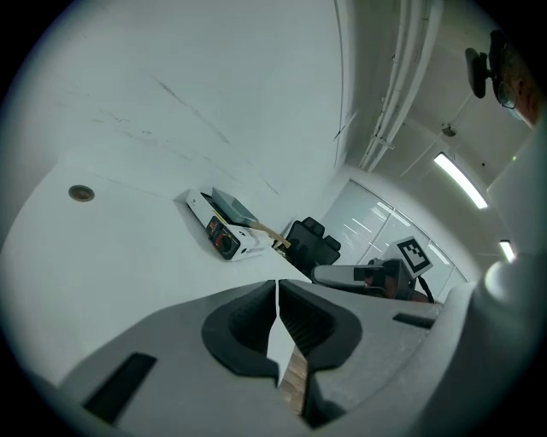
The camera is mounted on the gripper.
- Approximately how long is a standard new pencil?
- A standard new pencil is approximately 19 centimetres long.
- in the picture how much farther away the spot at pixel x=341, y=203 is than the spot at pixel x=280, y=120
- About 1.77m further away.
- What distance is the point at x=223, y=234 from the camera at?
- Somewhere near 0.37m.
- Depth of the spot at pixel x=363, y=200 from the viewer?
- It's about 2.23m away.
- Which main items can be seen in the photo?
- Gripper, white box-like object, black chair, ceiling lights
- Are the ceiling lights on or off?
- Switched on
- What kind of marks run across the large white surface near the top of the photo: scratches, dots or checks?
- Scratches
